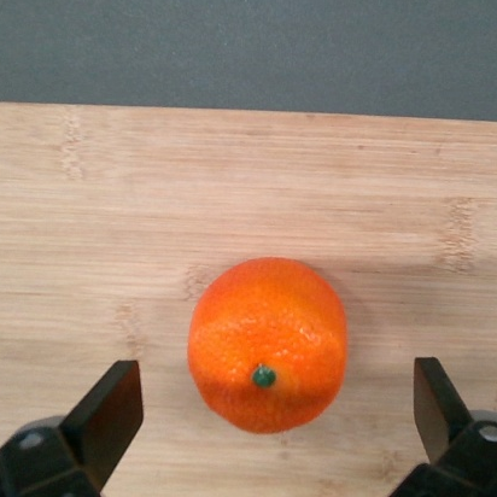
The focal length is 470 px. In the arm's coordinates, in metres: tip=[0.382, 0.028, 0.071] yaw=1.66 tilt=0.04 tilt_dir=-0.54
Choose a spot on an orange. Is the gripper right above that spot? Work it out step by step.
Orange: at (269, 333)
Spot straight below the gripper: (281, 376)
Gap right in the image ≈ -0.004 m
Gap up in the image ≈ 0.016 m
Image right, in the arm's axes = (cos(yaw), sin(yaw)) = (cos(1.66), sin(1.66)) = (-0.089, 0.996)
Image up, in the arm's axes = (-sin(yaw), cos(yaw)) = (-0.996, -0.089)
Move = gap right × image right + gap up × image up = -0.004 × (-0.089, 0.996) + 0.016 × (-0.996, -0.089) = (-0.016, -0.005) m
Goal = tip + move = (0.382, 0.028) + (-0.016, -0.005) = (0.366, 0.023) m
Length of the move = √((-0.016)² + (-0.005)²) = 0.017 m
Lined up (within 0.02 m)? 0.017 < 0.02, so yes
